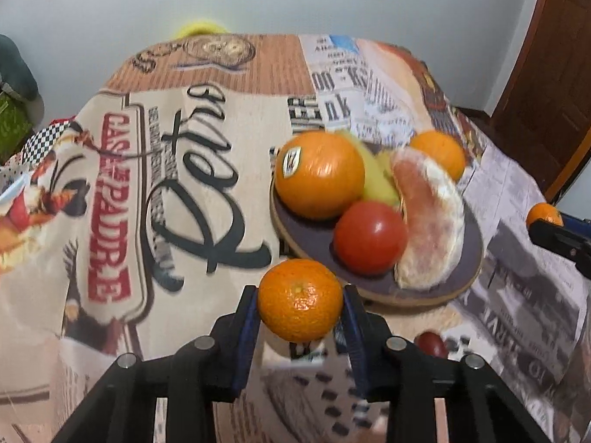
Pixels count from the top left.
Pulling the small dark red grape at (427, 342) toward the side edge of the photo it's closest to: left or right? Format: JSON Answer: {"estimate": "right"}
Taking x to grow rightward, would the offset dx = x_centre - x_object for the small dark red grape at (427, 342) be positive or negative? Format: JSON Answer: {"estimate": "negative"}
